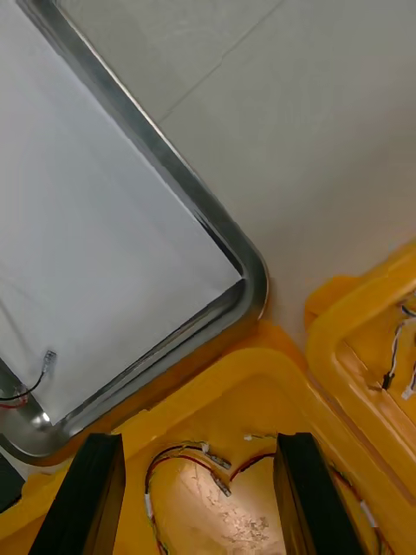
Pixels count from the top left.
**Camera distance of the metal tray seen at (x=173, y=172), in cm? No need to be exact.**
21

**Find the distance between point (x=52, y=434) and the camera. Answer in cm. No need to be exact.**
28

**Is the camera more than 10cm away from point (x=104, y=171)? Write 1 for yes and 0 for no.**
1

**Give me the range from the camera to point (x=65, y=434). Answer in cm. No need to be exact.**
28

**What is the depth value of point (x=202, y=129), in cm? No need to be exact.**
23

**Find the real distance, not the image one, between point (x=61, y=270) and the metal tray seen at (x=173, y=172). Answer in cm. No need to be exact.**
12

